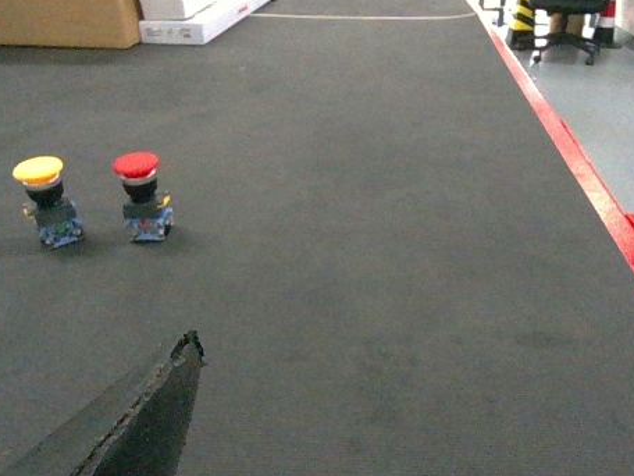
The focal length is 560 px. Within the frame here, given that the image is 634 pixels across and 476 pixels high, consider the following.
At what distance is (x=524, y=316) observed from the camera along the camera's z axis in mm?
423

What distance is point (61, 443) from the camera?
75 mm

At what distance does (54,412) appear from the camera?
0.371 metres

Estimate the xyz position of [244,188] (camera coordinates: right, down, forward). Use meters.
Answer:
(-0.080, -0.055, 0.626)

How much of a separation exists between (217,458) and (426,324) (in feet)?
0.578

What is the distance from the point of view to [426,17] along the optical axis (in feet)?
4.482

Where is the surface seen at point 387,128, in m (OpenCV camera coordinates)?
(0.099, -0.153, 0.775)

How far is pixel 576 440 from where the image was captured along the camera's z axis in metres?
0.325

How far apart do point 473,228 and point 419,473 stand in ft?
0.920

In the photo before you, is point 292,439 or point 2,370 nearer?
point 292,439

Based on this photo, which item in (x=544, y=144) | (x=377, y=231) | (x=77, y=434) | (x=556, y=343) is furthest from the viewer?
(x=544, y=144)

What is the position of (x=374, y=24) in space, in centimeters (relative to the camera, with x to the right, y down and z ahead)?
(13.8, -51.2, 131.4)

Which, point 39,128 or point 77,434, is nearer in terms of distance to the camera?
point 77,434

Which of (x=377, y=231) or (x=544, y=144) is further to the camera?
(x=544, y=144)

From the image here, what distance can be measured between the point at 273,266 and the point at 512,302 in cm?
20.4

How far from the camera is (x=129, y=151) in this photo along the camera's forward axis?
72.7cm

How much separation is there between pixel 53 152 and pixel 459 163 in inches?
19.98

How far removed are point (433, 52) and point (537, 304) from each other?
78.6 centimetres

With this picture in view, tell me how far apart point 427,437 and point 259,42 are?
102.2 centimetres

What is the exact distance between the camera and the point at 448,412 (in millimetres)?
350

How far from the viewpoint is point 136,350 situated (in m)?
0.414

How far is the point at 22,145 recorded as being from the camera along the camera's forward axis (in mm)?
757

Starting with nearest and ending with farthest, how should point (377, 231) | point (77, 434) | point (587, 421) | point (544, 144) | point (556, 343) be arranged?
point (77, 434) → point (587, 421) → point (556, 343) → point (377, 231) → point (544, 144)
